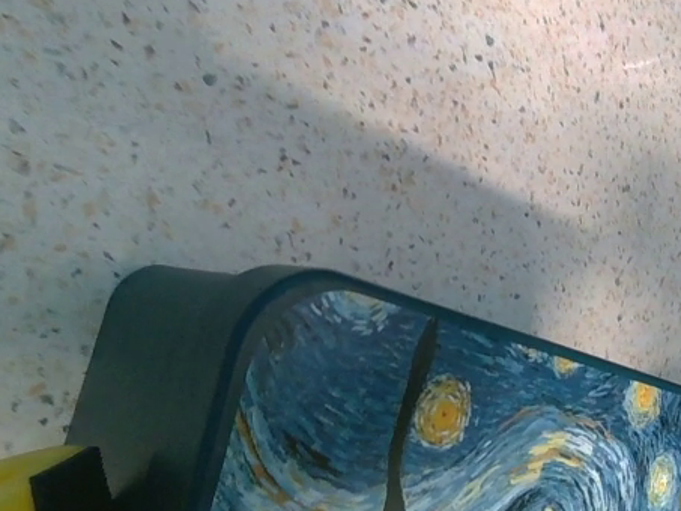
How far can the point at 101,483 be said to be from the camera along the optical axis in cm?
9.6

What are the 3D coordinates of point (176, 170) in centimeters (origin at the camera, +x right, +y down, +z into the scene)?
(-4.0, -2.1, 14.7)

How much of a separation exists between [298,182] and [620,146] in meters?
0.173

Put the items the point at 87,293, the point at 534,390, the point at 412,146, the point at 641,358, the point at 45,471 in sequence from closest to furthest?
the point at 45,471, the point at 534,390, the point at 87,293, the point at 412,146, the point at 641,358

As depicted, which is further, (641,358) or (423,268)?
(641,358)

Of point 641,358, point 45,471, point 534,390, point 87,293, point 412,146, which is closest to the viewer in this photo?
point 45,471

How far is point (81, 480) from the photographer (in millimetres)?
90

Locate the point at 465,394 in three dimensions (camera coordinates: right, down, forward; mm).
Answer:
(22, 24, 100)

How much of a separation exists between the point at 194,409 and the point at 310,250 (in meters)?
0.091

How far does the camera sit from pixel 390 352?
0.297 ft

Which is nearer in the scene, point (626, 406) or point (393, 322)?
point (393, 322)

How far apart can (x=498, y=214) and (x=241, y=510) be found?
0.162 meters

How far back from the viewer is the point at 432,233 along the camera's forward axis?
197mm

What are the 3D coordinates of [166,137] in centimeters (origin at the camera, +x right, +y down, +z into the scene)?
(-4.2, -2.9, 14.6)

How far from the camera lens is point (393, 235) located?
187 mm

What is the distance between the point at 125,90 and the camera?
140mm

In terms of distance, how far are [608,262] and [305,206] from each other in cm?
16.2

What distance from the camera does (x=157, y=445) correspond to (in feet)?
0.294

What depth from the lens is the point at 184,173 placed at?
0.148 m

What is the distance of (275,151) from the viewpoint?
0.163 metres

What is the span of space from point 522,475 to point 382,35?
13.5 centimetres

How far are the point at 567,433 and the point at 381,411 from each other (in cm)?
4.9

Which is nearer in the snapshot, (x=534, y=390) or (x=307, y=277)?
(x=307, y=277)
